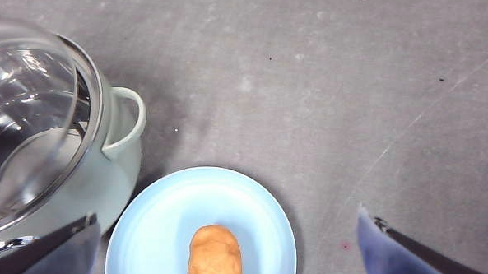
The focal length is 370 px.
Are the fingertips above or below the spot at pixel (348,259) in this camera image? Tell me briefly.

The fingertips appear above the spot at pixel (348,259) in the camera image.

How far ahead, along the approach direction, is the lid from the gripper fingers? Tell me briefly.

Roughly 12.8 inches ahead of the tips.

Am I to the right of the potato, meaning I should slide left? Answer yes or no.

Yes.

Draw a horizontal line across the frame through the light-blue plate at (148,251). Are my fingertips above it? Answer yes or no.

Yes.

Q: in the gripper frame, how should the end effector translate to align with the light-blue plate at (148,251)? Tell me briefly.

3.6 inches left and 7.1 inches down should do it.

